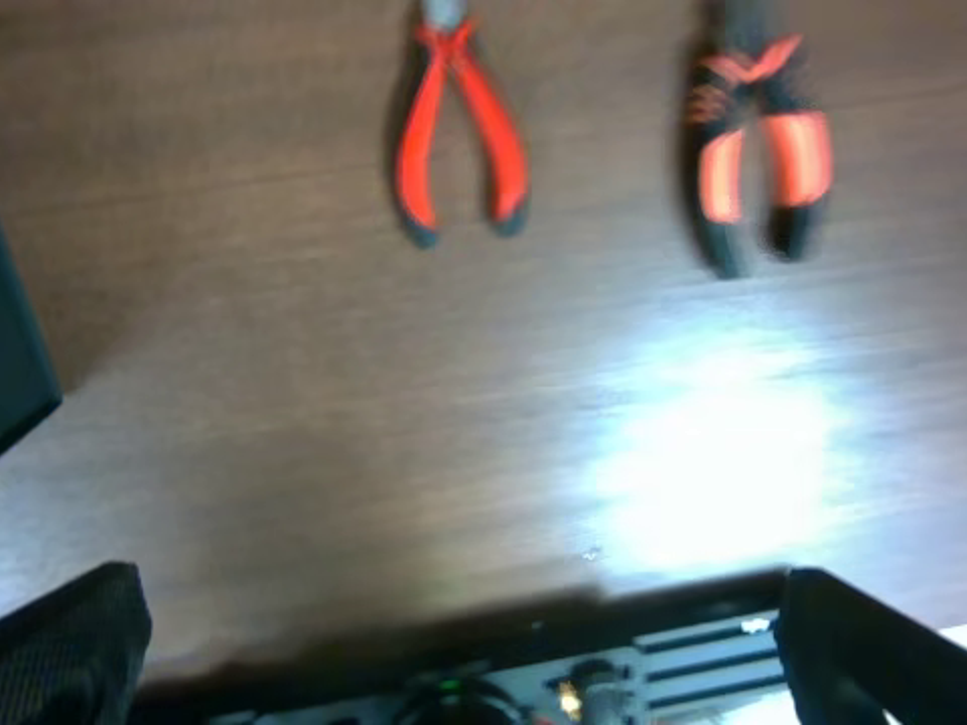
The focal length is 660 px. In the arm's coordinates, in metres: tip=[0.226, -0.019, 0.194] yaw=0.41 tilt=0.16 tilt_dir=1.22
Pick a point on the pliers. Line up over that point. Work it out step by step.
Pliers: pixel (448, 59)
Going straight down, the gripper lands at: (412, 298)
Error right in the picture ≈ 0.015 m
Error up in the picture ≈ 0.096 m
Picture right, in the arm's axes = (cos(yaw), sin(yaw)) = (cos(0.41), sin(0.41)) = (0.917, 0.399)
Picture up, in the arm's axes = (-sin(yaw), cos(yaw)) = (-0.399, 0.917)
Move = error right × picture right + error up × picture up = 0.015 × (0.917, 0.399) + 0.096 × (-0.399, 0.917) = (-0.025, 0.094) m
New position = tip + move = (0.226, -0.019) + (-0.025, 0.094) = (0.201, 0.075) m
Length of the move = √((-0.025)² + 0.094²) = 0.097 m
Lined up already (within 0.02 m)? 0.097 ≥ 0.02, so no
